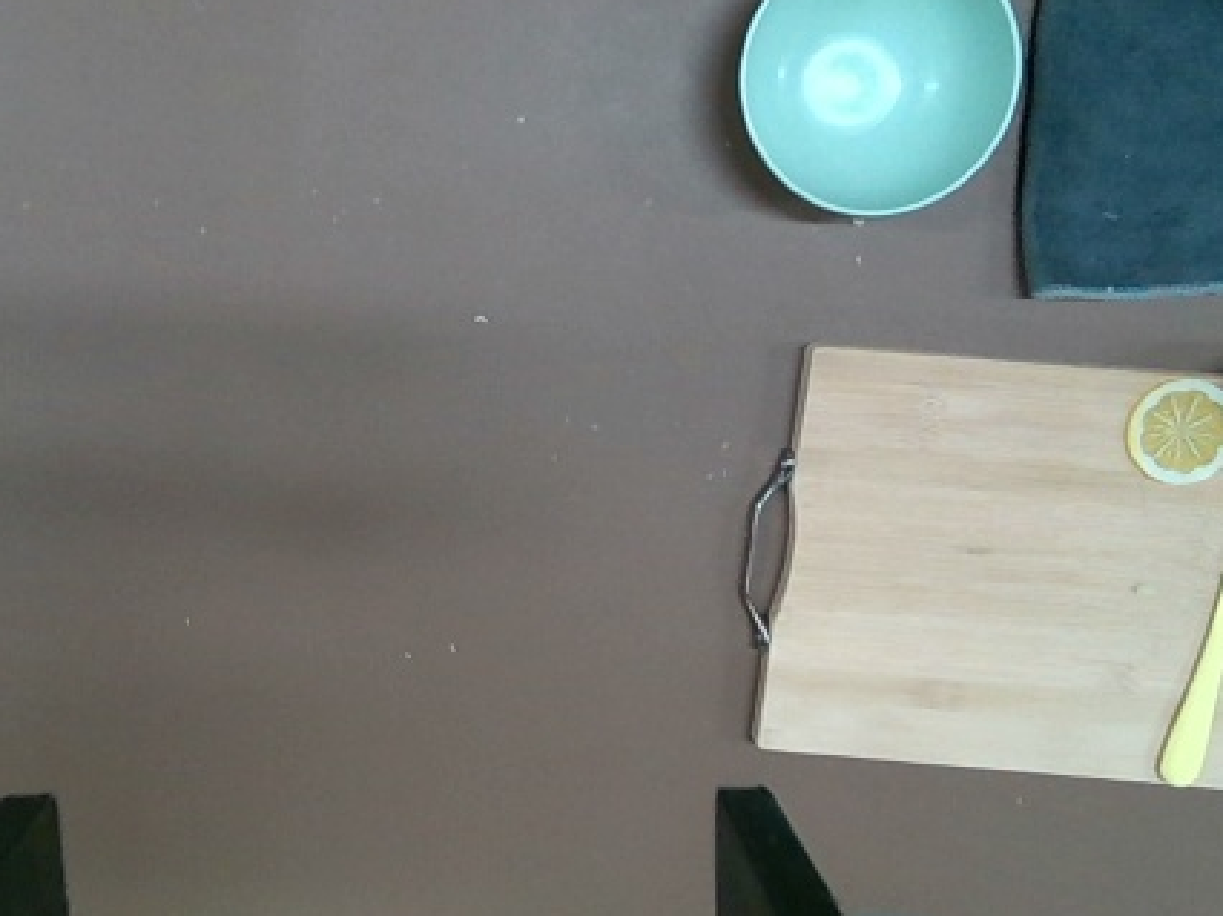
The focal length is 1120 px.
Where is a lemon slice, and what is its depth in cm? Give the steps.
Pixel: (1184, 426)
Edge pixels: (1182, 380), (1182, 483)
Span in the image = 483 - 380 = 103 px
Actual span: about 5.6 cm
Distance = focal length * actual span / span in the image = 1120 * 5.6 / 103 = 60.9 cm
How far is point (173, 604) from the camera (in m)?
0.650
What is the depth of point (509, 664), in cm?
64.7
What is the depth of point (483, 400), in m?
0.618
